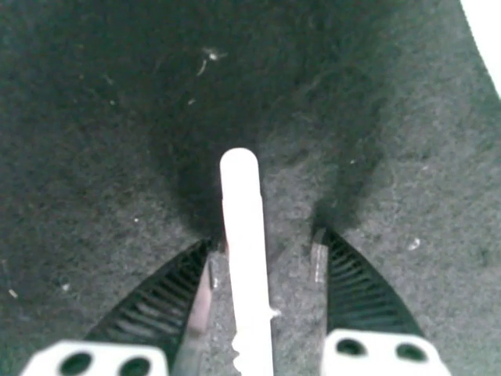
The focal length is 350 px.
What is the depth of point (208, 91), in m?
0.110
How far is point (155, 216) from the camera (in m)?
0.125
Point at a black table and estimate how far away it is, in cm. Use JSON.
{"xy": [95, 118], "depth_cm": 11.1}
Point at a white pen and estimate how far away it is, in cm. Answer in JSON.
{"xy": [240, 196], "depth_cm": 12.5}
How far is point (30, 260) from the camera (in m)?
0.128
